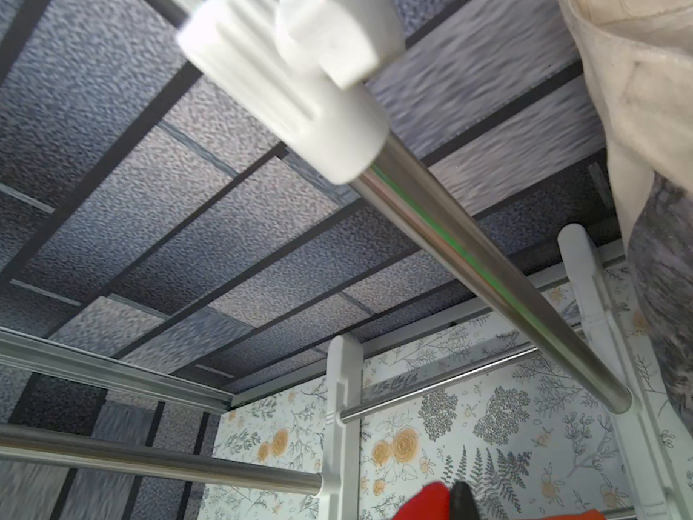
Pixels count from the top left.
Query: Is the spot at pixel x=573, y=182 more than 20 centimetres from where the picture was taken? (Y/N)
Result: Y.
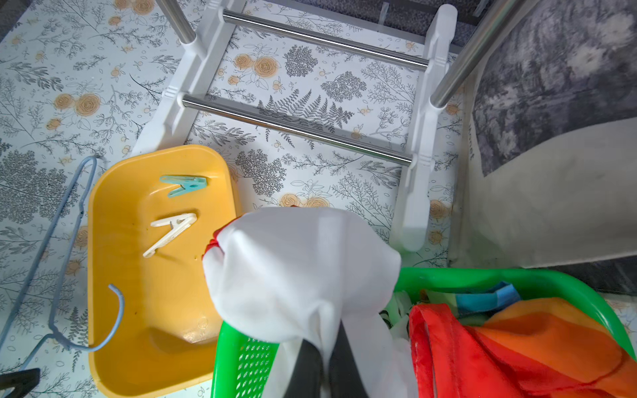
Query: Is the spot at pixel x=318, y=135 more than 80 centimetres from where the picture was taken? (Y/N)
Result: N.
